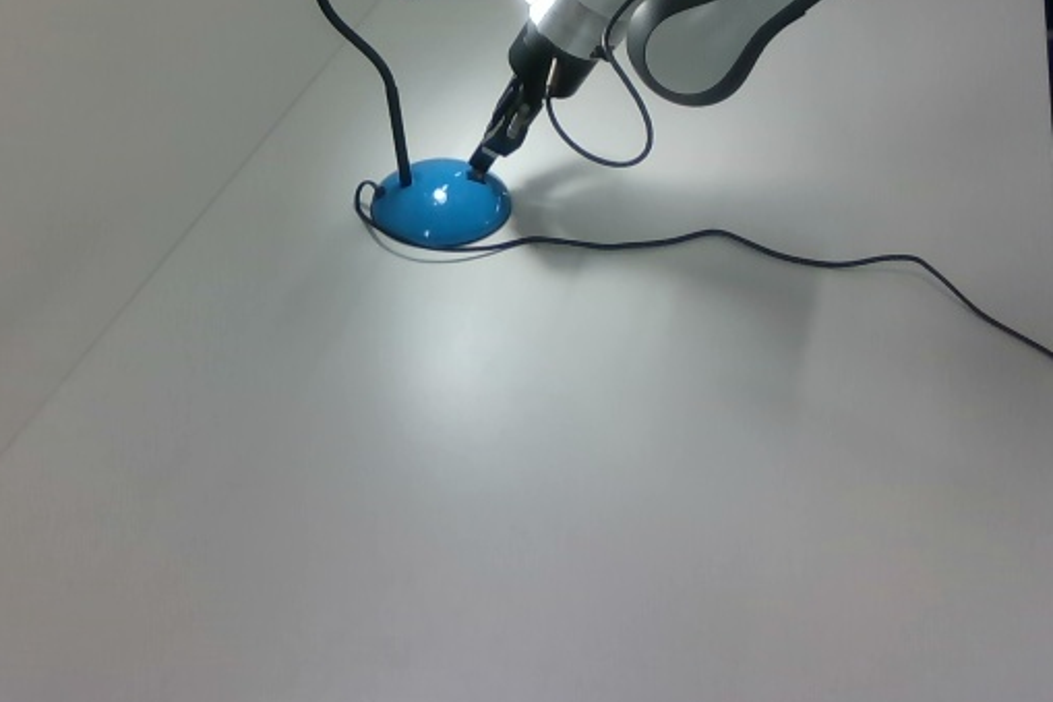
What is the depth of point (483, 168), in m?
1.23
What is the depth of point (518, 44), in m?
1.14
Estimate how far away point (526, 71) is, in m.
1.13
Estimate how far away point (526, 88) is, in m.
1.14
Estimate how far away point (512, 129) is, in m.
1.15
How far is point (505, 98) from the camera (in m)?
1.17
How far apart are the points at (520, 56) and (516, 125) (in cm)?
6.2
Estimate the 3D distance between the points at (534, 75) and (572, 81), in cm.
3.4
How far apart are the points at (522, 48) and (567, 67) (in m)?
0.04
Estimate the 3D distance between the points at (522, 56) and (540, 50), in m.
0.02
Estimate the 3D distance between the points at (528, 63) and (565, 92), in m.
0.04
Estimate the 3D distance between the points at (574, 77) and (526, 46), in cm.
5.1
